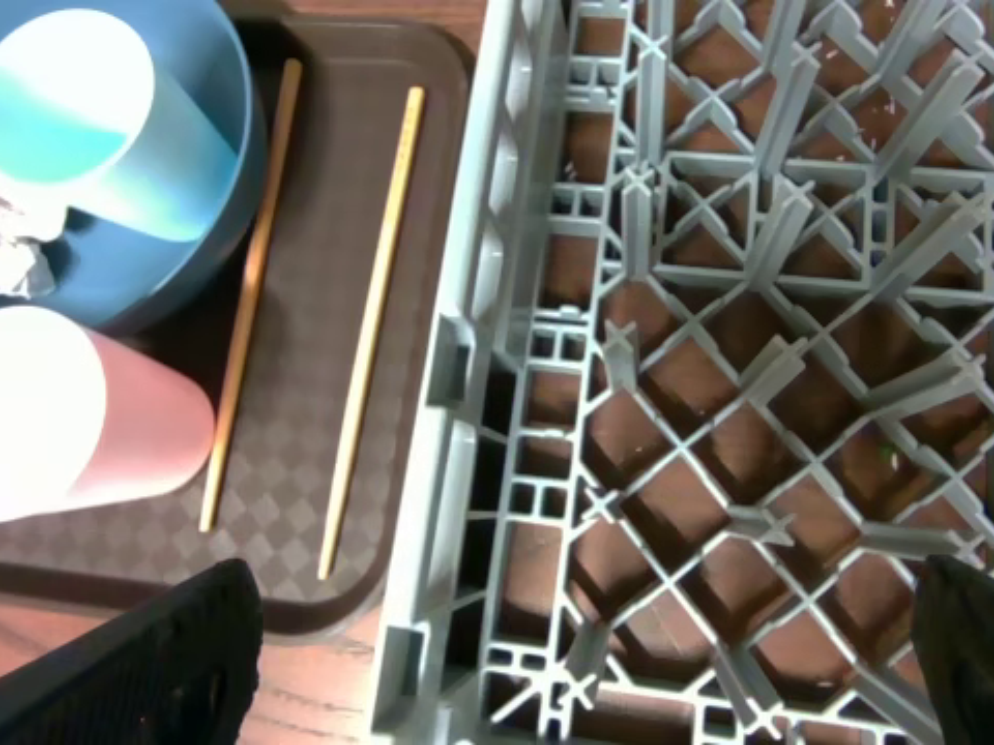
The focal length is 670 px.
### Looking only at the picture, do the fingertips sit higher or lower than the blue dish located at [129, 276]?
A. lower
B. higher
A

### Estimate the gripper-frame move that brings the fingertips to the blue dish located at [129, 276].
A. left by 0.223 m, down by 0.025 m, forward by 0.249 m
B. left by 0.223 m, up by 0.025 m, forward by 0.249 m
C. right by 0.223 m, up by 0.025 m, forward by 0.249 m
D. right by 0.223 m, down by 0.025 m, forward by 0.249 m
A

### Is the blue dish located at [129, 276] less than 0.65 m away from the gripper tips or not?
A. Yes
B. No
A

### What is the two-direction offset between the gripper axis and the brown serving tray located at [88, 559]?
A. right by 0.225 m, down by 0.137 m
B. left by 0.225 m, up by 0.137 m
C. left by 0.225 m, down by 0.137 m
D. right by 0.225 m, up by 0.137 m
C

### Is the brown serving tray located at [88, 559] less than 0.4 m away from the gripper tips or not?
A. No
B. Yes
B

